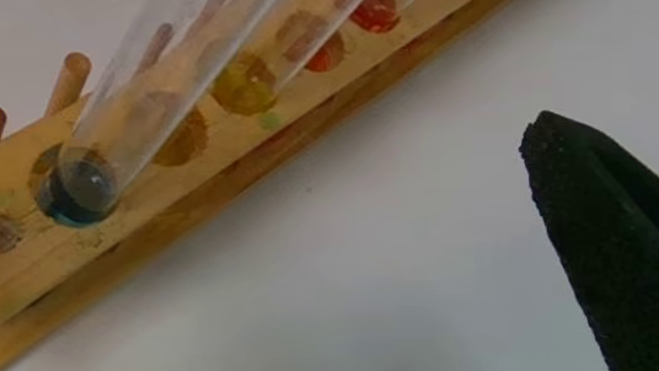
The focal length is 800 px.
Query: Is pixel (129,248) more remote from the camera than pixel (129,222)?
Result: Yes
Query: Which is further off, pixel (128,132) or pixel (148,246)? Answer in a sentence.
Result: I think pixel (148,246).
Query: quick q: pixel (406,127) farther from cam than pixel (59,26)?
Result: Yes
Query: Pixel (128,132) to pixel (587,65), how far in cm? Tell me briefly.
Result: Somewhere around 34.0 centimetres.
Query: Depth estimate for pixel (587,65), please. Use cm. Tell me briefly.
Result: About 45.0 centimetres from the camera.
